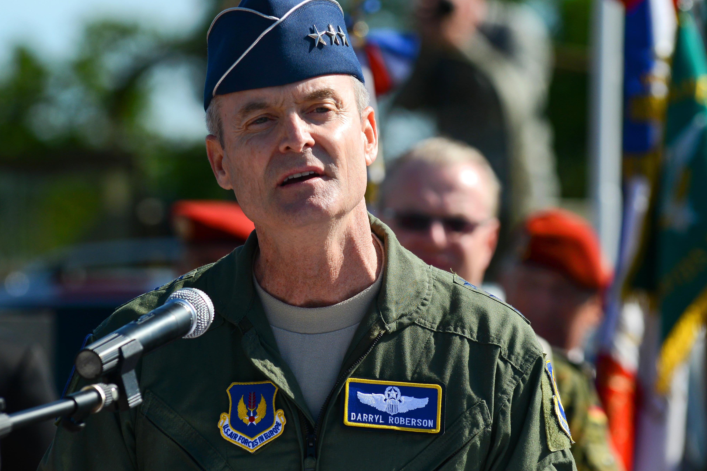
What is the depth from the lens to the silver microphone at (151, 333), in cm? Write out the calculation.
Edges: (75, 362), (213, 305)
Actual size across the view ≈ 24.7 cm
Size in pixels = √((213 - 75)² + (362 - 305)²) = 149 px
Focal length ≈ 2720 px
Distance = focal length · actual size / size in pixels = 2720 · 24.7 / 149 = 450.9 cm
